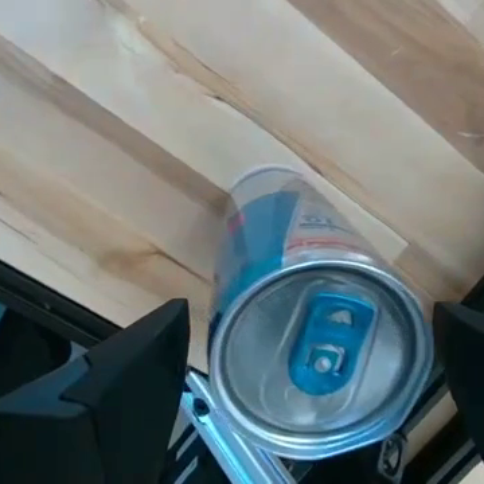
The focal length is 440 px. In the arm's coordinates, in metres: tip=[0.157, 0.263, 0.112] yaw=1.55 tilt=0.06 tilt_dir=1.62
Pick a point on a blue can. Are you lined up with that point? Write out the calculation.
Blue can: pixel (312, 335)
Where the gripper would land: (322, 318)
Error right in the picture: about -0.004 m
Error up in the picture: about 0.000 m
Picture right, in the arm's axes = (cos(yaw), sin(yaw)) = (cos(1.55), sin(1.55)) = (0.021, 1.000)
Picture up, in the arm's axes = (-sin(yaw), cos(yaw)) = (-1.000, 0.021)
Move = error right * picture right + error up * picture up = -0.004 * (0.021, 1.000) + 0.000 * (-1.000, 0.021) = (0.000, -0.004) m
Goal = tip + move = (0.157, 0.263) + (0.000, -0.004) = (0.157, 0.259) m
Length of the move = sqrt(0.000^2 + (-0.004)^2) = 0.004 m
Lined up (within 0.02 m)? 0.004 < 0.02, so yes
